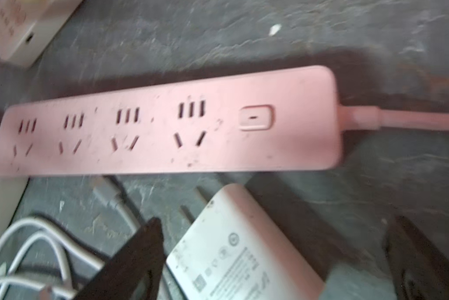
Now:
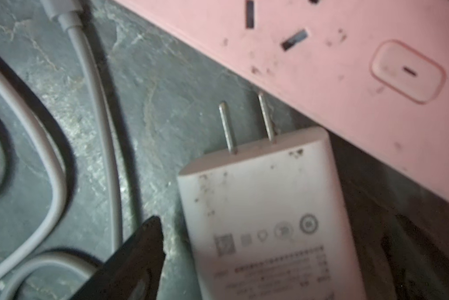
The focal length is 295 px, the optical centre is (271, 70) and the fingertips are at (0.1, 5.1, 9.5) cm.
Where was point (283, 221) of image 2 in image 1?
[220, 247]
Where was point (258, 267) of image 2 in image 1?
[221, 284]
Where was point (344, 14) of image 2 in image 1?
[217, 111]
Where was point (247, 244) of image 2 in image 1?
[210, 274]
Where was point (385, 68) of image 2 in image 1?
[242, 123]
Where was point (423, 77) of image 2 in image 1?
[261, 115]
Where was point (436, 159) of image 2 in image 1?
[290, 151]
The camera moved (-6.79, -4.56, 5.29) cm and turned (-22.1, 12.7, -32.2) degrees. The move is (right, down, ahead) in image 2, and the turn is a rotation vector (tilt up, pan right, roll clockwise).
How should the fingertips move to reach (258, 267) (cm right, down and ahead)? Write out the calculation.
Same point in image 1: (221, 284)
Lens distortion: small
With the camera's turn undone = (221, 284) rotated by (22.1, -12.7, 32.2) degrees = (93, 89)
Parallax in y = 89 - 267 = -178 px
Pixels from centre = 89 - 70 = 19 px
Depth = (focal length · move down - pixels from centre · move ahead) / parallax = (295 · (-4.56) - 19 · 5.29) / (-178) = (-1345.2 - 100.51) / (-178) = -1445.71 / (-178) = 8.1 cm
Right of the camera ≈ -0.3 cm
Down from the camera ≈ 5.1 cm
Offset = (right, down, depth) - fingertips = (-0.3, 5.1, 8.1) - (0.1, 5.1, 9.5) = (-0.4, 0.0, -1.4) cm
Between the fingers? yes
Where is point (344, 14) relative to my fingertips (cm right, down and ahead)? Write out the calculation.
Same point in image 1: (217, 111)
Lens distortion: small
With the camera's turn undone = (217, 111) rotated by (22.1, -12.7, 32.2) degrees = (162, -60)
Parallax in x = 162 - 344 = -182 px
Pixels from centre = 162 - 271 = -109 px
Depth = (focal length · move right - pixels from centre · move ahead) / parallax = (295 · (-6.79) - (-109) · 5.29) / (-182) = (-2003.05 - (-576.61)) / (-182) = -1426.44 / (-182) = 7.8 cm
Right of the camera = (x - centre x) · depth / focal length = (344 - 271) · 7.8 / 295 = 1.9 cm
Down from the camera = (y - centre y) · depth / focal length = (14 - 70) · 7.8 / 295 = -1.5 cm
Offset = (right, down, depth) - fingertips = (1.9, -1.5, 7.8) - (0.1, 5.1, 9.5) = (1.8, -6.6, -1.7) cm
Between the fingers? no
